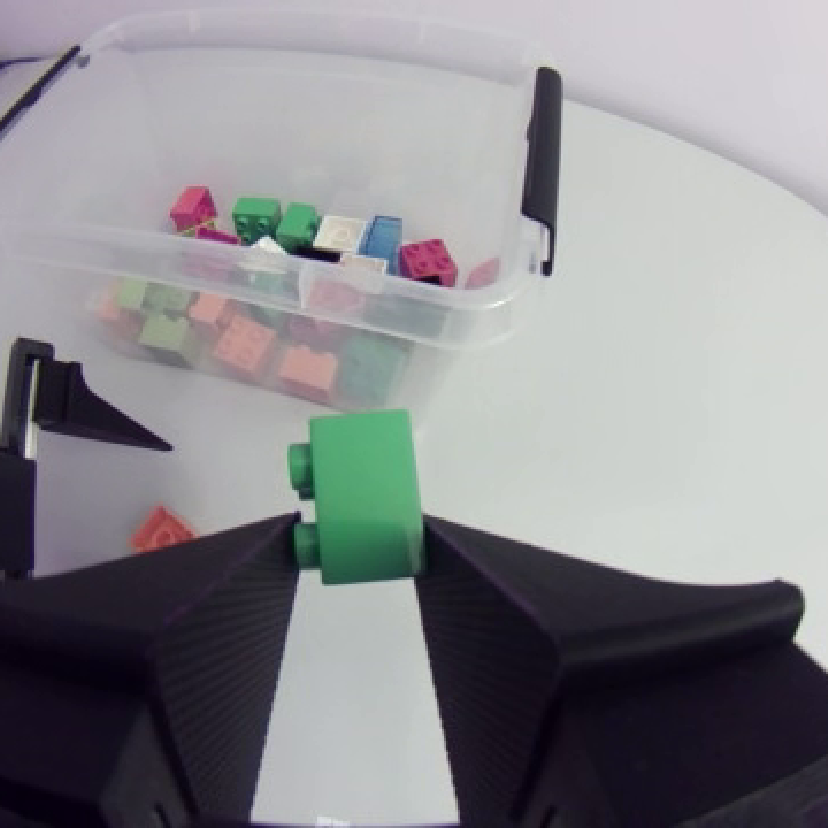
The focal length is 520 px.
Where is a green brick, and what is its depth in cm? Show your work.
Location: (364, 497)
Edges: (349, 415), (362, 583)
Apparent size = sqrt((362 - 349)**2 + (583 - 415)**2) = 169 px
Actual size ~ 3.3 cm
Distance = focal length * actual size / apparent size = 520 * 3.3 / 169 = 10.2 cm
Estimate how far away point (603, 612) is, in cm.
4.6
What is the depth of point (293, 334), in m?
0.224
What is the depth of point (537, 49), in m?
0.214
